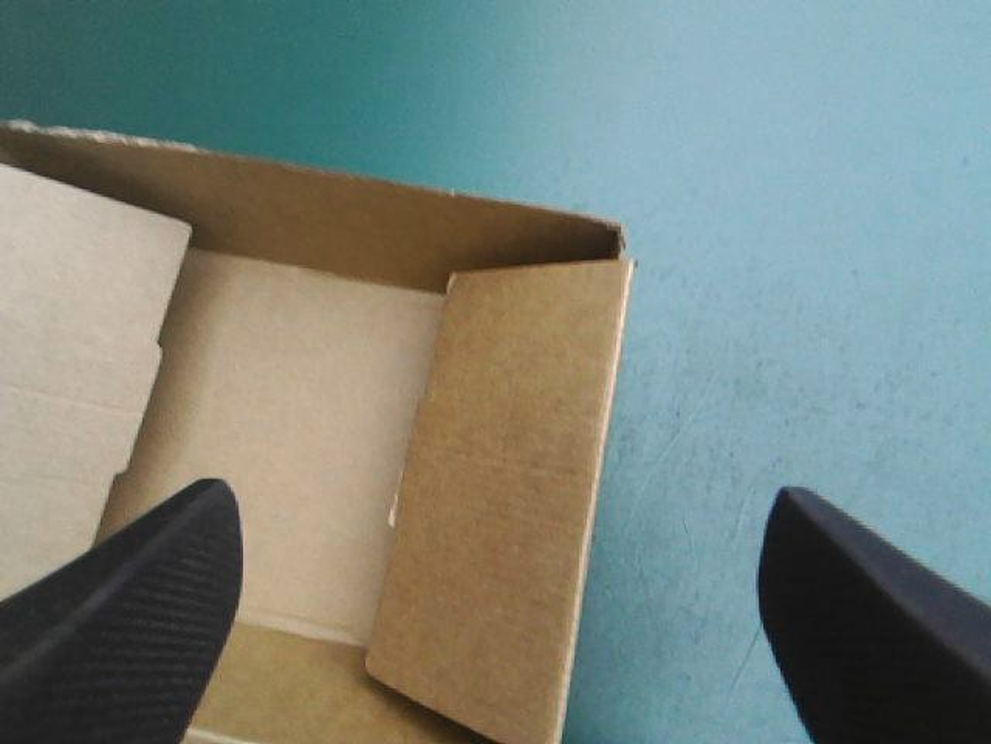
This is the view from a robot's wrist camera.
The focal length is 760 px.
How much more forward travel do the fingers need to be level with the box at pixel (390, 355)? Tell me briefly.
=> Around 26.1 centimetres to go.
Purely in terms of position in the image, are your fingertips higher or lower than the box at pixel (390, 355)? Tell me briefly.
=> In the image, the fingertips appear lower than the box at pixel (390, 355).
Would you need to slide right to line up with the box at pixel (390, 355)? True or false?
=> False.
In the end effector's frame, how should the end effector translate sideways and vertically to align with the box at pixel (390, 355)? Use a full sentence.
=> Move the gripper 5.5 centimetres to the left and 7.5 centimetres down.
